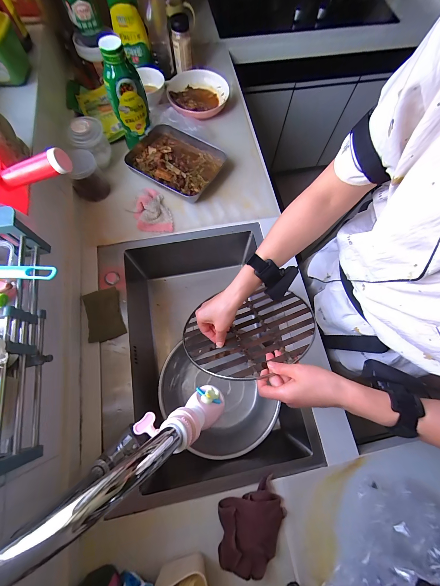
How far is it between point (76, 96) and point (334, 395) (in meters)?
1.109

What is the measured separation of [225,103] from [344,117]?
108.6cm

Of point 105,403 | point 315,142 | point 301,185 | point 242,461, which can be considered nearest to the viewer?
point 242,461

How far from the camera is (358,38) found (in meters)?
1.093

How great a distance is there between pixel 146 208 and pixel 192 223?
5.23 inches

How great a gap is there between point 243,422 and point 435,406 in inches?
17.66

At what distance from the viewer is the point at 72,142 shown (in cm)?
62.6

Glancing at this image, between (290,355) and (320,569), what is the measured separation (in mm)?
398

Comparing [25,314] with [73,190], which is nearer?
[25,314]

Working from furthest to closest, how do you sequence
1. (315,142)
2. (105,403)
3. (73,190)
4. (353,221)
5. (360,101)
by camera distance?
(315,142) → (360,101) → (105,403) → (73,190) → (353,221)

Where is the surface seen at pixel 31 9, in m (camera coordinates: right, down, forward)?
(-0.531, -0.803, 0.661)

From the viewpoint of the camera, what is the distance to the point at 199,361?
1.437 feet

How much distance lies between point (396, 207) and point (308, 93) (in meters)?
1.445

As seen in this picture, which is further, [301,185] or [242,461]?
[301,185]

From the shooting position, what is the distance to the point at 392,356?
0.409 m

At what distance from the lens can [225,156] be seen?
0.705 meters

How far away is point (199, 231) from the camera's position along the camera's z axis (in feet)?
2.186

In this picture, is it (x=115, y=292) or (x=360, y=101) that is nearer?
(x=115, y=292)

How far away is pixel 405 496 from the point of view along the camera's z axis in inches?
16.80

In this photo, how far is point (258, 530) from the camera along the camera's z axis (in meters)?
0.423

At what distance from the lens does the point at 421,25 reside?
1.123 metres

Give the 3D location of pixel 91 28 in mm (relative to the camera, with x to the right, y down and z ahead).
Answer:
(-380, -787, 694)

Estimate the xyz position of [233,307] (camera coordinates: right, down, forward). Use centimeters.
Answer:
(2.4, 2.6, 40.3)
